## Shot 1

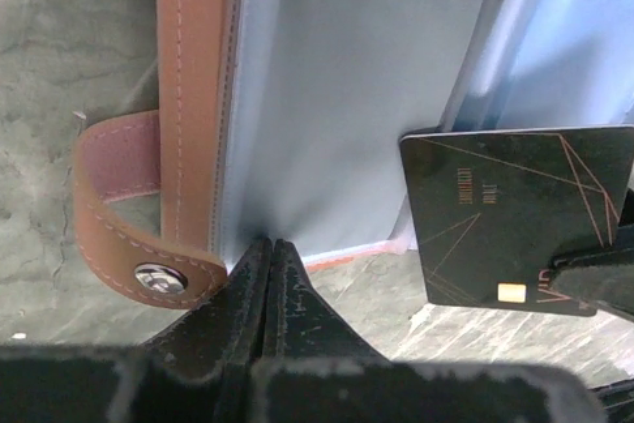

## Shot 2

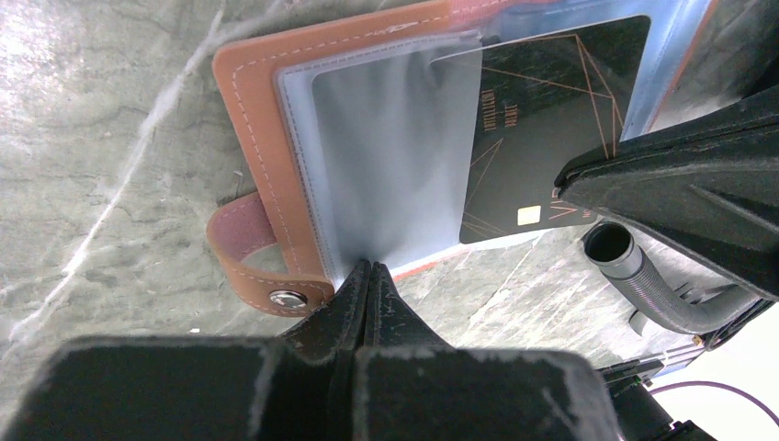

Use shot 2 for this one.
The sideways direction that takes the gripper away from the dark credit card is left.
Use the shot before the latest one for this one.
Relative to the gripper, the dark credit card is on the right.
